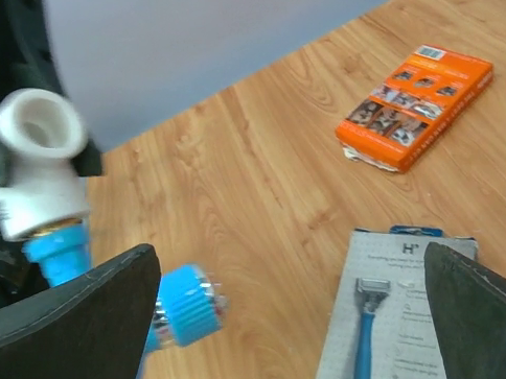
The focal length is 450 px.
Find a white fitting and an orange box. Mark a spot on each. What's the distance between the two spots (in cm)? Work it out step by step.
White fitting: at (38, 124), depth ~ 20.1 cm
Orange box: at (413, 105), depth ~ 51.9 cm
Difference in the image plane ~ 26.5 cm
Depth difference = 51.9 - 20.1 = 31.8 cm
Total distance = sqrt(difference in the image plane**2 + depth difference**2) = sqrt(26.5**2 + 31.8**2) = 41.4 cm
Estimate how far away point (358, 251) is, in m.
0.42
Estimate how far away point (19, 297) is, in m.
0.46
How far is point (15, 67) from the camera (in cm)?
24.2
